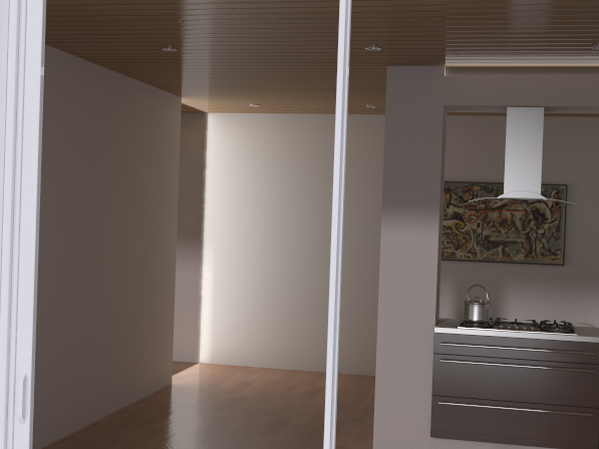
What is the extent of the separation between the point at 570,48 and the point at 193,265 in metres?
5.30

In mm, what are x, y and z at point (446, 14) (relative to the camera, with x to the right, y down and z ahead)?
(760, -1083, 4586)

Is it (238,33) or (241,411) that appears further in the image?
(241,411)

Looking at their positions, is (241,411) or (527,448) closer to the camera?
(527,448)

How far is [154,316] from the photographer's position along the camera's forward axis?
7.89 meters

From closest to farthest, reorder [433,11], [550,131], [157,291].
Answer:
[433,11] < [157,291] < [550,131]

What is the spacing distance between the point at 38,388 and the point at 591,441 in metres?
3.68

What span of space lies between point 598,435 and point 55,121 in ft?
13.7

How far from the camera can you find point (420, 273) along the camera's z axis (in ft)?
20.2

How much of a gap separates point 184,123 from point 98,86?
2.99 meters

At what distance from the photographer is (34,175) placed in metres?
3.04

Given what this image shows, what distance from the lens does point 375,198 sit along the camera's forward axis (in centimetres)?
918

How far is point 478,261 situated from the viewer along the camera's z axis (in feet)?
29.3

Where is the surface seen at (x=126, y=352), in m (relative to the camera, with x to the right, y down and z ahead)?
(-1.42, 1.06, 7.34)

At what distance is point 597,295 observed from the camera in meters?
8.71

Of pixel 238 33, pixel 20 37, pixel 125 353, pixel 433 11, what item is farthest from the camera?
pixel 125 353

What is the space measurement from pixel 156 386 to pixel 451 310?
3.06 metres

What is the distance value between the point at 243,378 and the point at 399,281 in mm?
3112

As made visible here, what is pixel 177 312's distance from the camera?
31.7 feet

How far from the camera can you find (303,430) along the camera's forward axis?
6758 millimetres

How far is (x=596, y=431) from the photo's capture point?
583 cm

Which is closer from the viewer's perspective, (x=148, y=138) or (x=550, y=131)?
(x=148, y=138)

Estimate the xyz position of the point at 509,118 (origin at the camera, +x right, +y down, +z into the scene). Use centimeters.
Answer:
(144, -73, 610)
